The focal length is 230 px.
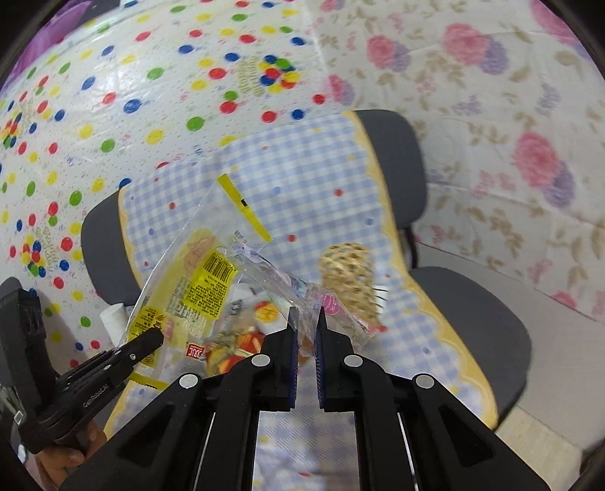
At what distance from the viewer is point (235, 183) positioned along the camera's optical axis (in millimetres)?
431

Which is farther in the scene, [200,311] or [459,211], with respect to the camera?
[459,211]

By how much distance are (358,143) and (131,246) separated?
1.784 feet

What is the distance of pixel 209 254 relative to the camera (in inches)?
8.77

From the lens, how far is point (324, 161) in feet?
1.42

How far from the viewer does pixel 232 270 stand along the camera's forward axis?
0.25m

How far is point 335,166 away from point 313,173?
47 millimetres

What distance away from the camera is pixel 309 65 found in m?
0.59

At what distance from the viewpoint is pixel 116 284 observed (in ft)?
1.42

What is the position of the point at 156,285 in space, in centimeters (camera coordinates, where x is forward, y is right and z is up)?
(18.0, -13.4, -2.6)

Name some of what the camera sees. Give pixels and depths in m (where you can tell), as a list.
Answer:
- woven golden basket [349, 275]: 0.269 m
- crinkled clear cellophane bag [280, 278]

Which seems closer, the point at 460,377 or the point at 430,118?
the point at 460,377

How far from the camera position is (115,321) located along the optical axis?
1.301ft

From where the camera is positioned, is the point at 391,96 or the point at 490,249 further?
the point at 391,96

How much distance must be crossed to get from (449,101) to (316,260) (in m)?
0.48

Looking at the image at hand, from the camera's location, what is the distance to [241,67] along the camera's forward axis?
51.2 cm

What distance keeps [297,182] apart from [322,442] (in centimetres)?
42.3

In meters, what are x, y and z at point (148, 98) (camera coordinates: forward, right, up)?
(0.427, -0.442, 0.448)
